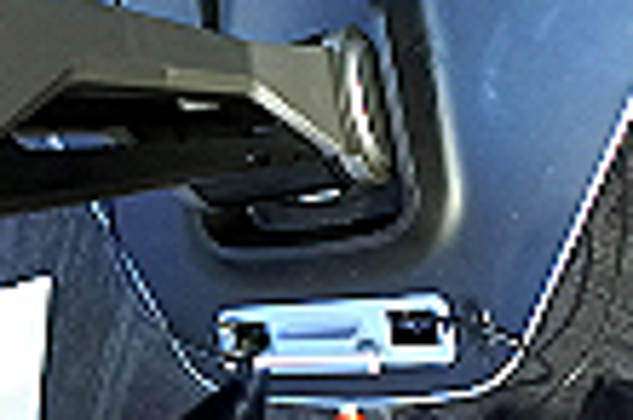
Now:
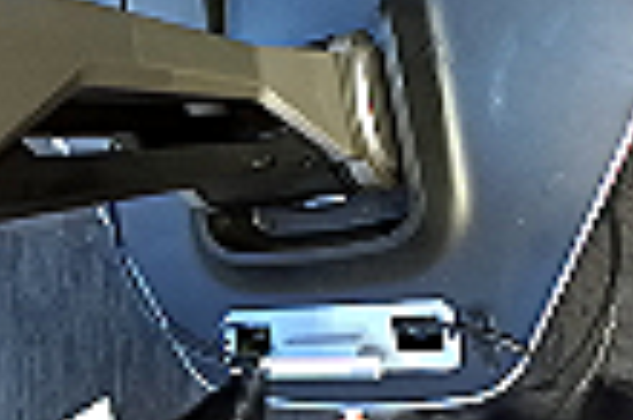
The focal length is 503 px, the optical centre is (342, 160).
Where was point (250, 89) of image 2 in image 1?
[240, 83]
